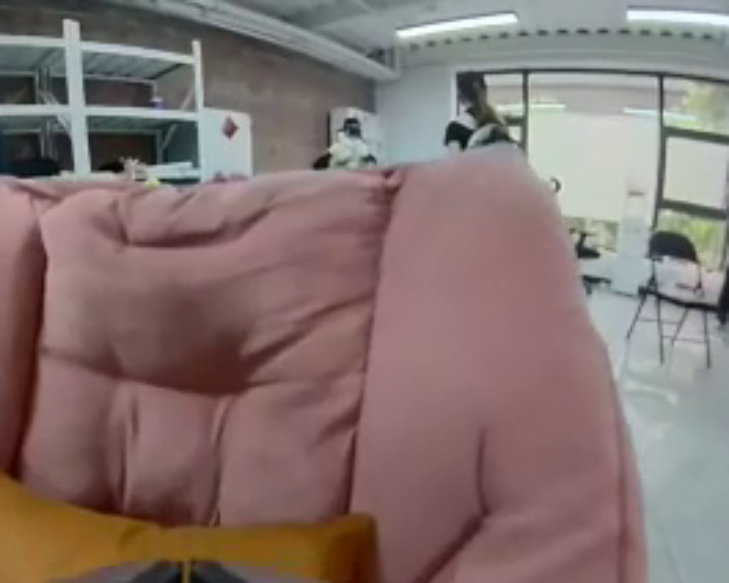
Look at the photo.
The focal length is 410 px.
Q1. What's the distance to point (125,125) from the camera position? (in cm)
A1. 252.0 cm or so.

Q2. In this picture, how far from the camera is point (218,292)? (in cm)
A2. 34.7 cm, roughly.

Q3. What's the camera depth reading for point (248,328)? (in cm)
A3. Point (248,328) sits about 35.0 cm away.

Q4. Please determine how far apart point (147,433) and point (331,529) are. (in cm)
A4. approx 20.0 cm

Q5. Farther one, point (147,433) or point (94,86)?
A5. It would be point (94,86).

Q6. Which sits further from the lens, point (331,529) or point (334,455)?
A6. I'd go with point (334,455).

